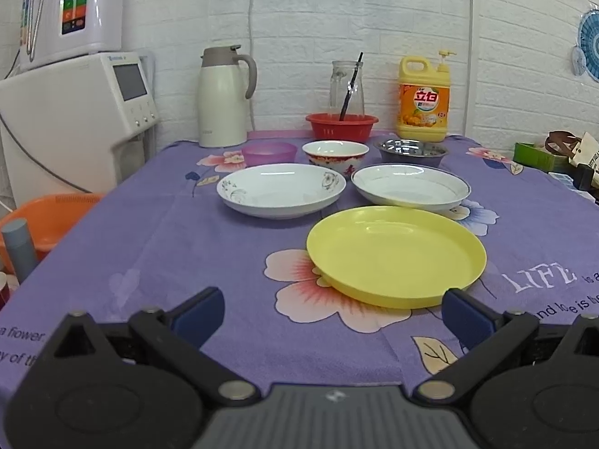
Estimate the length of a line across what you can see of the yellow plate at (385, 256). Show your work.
Real span: about 17.5 cm
Edge pixels: (308, 254), (486, 260)
Span in pixels = sqrt((486 - 308)^2 + (260 - 254)^2) = 178 px
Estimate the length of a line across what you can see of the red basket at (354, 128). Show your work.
Real span: about 14.7 cm
Edge pixels: (312, 126), (371, 129)
Span in pixels = sqrt((371 - 312)^2 + (129 - 126)^2) = 59 px
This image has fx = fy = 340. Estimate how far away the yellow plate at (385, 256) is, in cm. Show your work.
Distance = focal length * real span / span in pixels = 340 * 17.5 / 178 = 33.4 cm
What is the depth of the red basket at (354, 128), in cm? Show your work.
Distance = focal length * real span / span in pixels = 340 * 14.7 / 59 = 84.7 cm
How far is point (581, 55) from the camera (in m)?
1.001
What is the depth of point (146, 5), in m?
0.741
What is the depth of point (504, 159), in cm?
77.1
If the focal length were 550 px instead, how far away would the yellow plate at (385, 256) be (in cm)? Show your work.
Distance = focal length * real span / span in pixels = 550 * 17.5 / 178 = 54.1 cm
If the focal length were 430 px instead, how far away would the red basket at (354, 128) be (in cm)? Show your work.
Distance = focal length * real span / span in pixels = 430 * 14.7 / 59 = 107.1 cm
